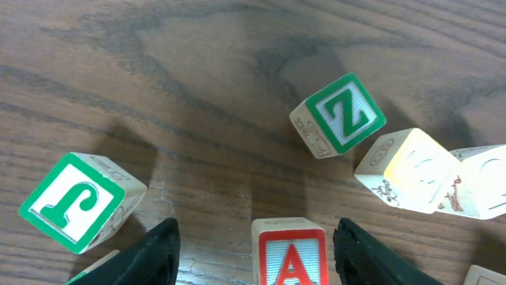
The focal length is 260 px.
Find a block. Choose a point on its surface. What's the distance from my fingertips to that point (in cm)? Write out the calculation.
Where the fingertips would meet: at (252, 233), depth ~ 9.5 cm
Block: at (337, 117), depth ~ 11.8 cm
Forward = object depth - fingertip depth = 11.8 - 9.5 = 2.3 cm
Right of the fingertips ~ 3.9 cm
Down from the fingertips ~ -4.5 cm
Straight-line distance = sqrt(forward**2 + right**2 + down**2) = sqrt(2.3**2 + 3.9**2 + (-4.5)**2) = 6.4 cm
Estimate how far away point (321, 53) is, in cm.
15.4
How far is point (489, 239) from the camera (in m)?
0.15
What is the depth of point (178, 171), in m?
0.14
